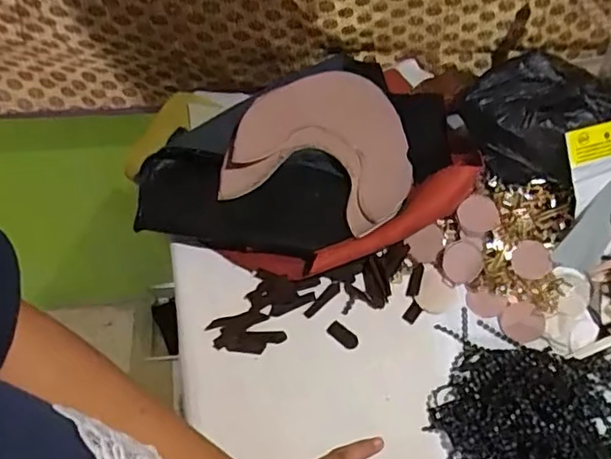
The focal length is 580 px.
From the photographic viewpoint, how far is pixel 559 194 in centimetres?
52.3

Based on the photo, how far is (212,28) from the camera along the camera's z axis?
1.868 feet

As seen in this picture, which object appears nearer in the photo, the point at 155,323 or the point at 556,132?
the point at 556,132

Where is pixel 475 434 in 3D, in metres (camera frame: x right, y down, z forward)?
(0.128, 0.155, 0.437)

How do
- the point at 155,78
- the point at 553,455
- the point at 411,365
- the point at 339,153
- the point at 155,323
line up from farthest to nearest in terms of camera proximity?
the point at 155,323, the point at 155,78, the point at 339,153, the point at 411,365, the point at 553,455

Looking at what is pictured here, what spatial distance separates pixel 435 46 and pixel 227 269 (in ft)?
1.107

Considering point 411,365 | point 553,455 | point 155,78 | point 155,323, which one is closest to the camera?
point 553,455

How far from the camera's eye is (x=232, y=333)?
0.482 meters

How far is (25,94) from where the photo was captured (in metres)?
0.678

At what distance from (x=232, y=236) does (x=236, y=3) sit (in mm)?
222

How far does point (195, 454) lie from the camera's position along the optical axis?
1.235 ft

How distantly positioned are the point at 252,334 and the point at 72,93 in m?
0.395

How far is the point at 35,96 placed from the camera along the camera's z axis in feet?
2.239

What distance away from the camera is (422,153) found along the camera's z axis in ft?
1.855

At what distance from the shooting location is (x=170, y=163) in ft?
1.730

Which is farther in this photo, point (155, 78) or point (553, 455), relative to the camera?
point (155, 78)

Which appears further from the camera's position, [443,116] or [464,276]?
[443,116]

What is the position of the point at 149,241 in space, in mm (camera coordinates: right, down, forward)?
(-276, 21, 1024)

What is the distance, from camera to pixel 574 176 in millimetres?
492

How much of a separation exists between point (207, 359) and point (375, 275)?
0.527 feet

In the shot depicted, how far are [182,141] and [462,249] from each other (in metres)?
0.273

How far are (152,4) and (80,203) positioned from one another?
0.455 metres

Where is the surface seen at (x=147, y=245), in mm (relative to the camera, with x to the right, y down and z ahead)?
(-282, 29, 1032)
